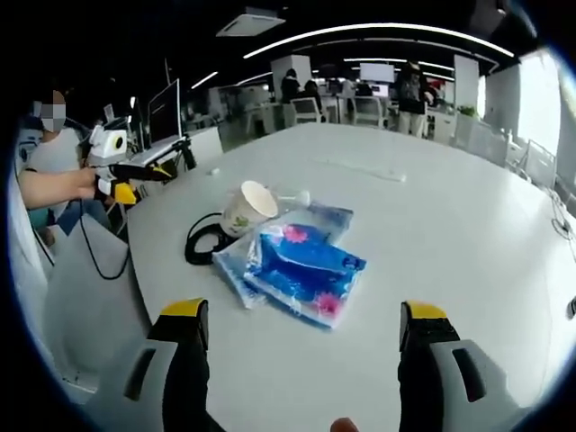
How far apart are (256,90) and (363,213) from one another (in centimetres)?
551.4

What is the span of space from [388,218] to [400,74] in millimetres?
2690

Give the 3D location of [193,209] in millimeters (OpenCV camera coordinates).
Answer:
(-272, -27, 428)

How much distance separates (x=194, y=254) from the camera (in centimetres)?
29.1

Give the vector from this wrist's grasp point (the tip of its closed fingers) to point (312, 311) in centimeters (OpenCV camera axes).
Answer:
(0.3, 4.9, 6.9)

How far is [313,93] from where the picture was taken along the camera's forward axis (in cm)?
263.8

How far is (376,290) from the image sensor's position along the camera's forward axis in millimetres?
218

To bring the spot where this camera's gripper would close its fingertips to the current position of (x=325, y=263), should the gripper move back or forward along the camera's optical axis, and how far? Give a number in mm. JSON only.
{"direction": "forward", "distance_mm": 94}

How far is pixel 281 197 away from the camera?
34.1 centimetres

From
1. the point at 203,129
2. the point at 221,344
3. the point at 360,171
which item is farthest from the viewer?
the point at 203,129

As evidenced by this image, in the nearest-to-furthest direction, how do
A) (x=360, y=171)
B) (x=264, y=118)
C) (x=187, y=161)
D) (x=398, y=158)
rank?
1. (x=360, y=171)
2. (x=398, y=158)
3. (x=187, y=161)
4. (x=264, y=118)

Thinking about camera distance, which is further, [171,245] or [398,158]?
[398,158]

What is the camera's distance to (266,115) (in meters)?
4.016

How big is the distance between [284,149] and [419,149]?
547 millimetres

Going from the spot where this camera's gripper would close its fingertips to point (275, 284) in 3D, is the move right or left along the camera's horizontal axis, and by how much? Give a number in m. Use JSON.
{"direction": "left", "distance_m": 0.041}

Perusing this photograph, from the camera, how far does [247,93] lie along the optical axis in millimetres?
4263

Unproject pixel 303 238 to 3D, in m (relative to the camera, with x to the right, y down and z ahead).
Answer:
(0.005, 0.028, 0.276)

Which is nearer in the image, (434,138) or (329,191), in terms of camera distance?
(329,191)

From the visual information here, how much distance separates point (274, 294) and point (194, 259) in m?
0.163

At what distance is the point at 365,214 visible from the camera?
34.0cm

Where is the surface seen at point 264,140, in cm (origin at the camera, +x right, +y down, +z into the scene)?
(-17.7, -38.6, 86.5)

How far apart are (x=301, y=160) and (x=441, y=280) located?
20.02 inches

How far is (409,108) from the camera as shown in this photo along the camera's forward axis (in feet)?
6.277

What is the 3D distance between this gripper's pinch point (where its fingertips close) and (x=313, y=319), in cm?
8.4

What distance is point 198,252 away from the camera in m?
0.302

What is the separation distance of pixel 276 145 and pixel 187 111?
478.3cm

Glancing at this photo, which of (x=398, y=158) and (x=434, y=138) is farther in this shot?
(x=434, y=138)
